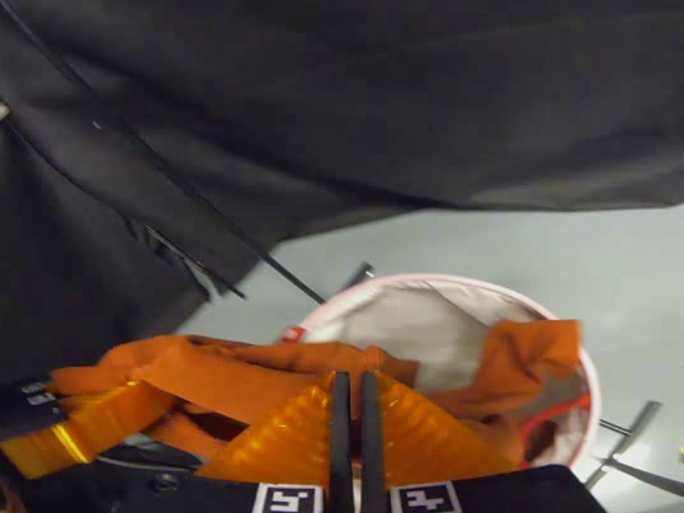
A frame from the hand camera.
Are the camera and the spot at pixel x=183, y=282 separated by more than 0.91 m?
yes
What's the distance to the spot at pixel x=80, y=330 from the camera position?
1.22 m or so.
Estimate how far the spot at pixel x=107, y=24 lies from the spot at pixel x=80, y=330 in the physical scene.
It's about 1.14 m.
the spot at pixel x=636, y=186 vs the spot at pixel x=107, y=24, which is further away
Farther: the spot at pixel x=636, y=186
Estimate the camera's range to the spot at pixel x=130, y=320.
Approximately 1.36 m.
